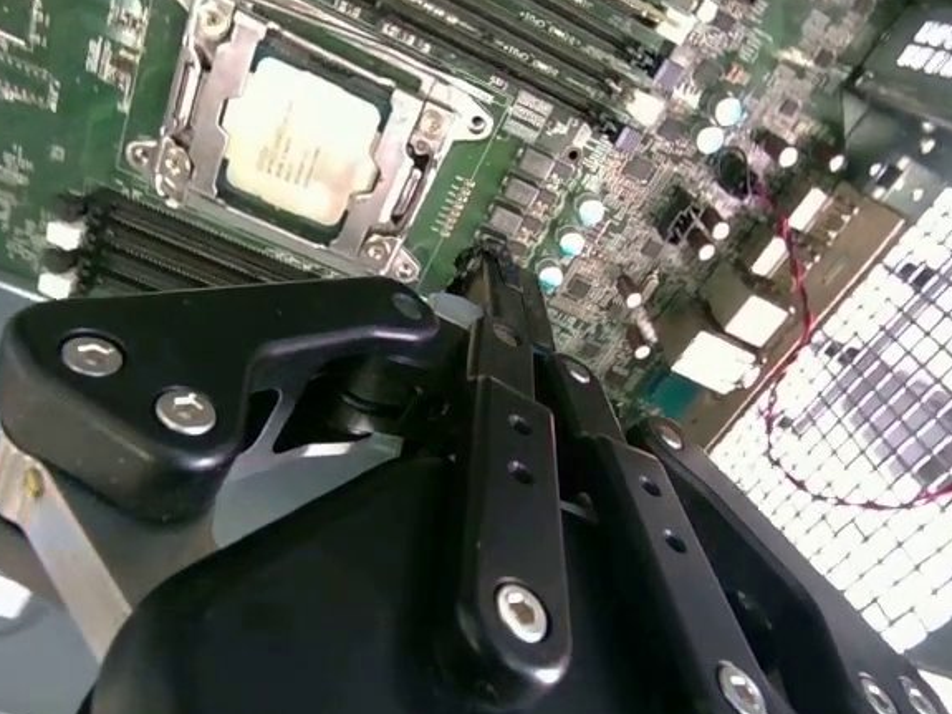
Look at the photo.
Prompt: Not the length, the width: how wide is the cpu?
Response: 49 mm.

